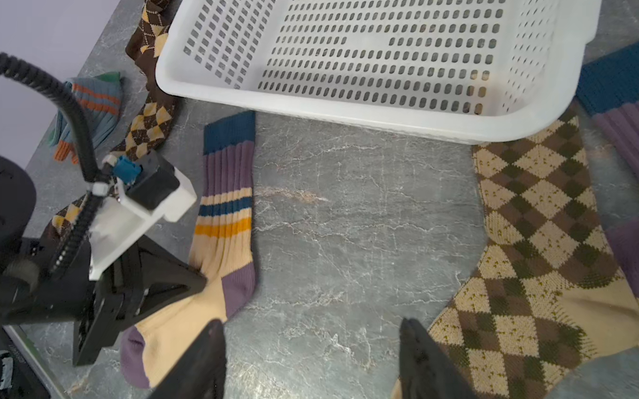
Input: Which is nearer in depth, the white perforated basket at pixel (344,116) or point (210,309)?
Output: white perforated basket at pixel (344,116)
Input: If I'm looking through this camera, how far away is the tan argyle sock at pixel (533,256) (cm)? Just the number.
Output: 24.0
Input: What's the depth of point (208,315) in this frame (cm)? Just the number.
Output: 33.8
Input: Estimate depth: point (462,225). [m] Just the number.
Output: 0.270
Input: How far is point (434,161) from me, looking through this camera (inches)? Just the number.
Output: 11.4
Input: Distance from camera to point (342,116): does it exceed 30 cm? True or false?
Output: false
